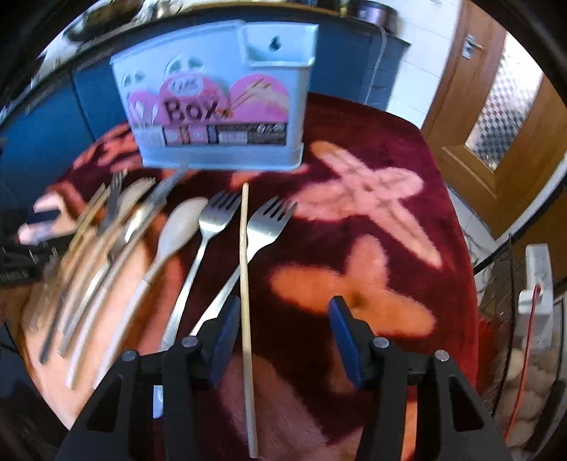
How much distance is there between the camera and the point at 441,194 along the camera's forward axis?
20.3 cm

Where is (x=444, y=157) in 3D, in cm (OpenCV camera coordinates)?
(102.6, -56.7, 102.1)

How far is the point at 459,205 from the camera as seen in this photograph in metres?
1.040

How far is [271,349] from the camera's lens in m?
0.108

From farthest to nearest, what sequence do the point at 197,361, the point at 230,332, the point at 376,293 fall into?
1. the point at 376,293
2. the point at 230,332
3. the point at 197,361

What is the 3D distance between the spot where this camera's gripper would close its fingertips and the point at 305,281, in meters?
0.019

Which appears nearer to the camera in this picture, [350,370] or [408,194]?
[350,370]

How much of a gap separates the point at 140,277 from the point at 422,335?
7.56 inches

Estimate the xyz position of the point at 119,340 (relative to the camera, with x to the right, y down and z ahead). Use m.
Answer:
(-0.103, 0.059, 0.097)

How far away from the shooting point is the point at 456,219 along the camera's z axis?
182 millimetres

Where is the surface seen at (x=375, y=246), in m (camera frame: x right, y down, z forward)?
(0.067, 0.001, 0.149)

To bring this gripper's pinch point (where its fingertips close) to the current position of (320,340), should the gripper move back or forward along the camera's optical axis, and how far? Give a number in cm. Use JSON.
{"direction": "back", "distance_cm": 1.8}

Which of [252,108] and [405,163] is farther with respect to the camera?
[405,163]

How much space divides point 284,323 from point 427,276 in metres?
0.112

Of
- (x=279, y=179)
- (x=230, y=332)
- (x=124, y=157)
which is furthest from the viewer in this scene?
(x=124, y=157)

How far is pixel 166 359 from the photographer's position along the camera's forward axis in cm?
6.3

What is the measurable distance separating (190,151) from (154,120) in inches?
2.05

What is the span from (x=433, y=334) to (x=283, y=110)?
199 mm

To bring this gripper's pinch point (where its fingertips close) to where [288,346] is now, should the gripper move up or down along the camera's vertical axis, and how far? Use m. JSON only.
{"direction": "down", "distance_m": 0.018}

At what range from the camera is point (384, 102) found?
3.629 feet

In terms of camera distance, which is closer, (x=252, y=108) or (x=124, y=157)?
(x=252, y=108)

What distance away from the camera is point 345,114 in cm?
29.3

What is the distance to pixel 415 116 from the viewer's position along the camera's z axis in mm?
1039

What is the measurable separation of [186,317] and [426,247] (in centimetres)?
18.6

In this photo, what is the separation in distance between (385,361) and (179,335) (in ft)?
0.352

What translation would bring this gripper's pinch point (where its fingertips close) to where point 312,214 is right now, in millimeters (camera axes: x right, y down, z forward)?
(21, -60, 35)

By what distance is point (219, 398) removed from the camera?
0.091 meters
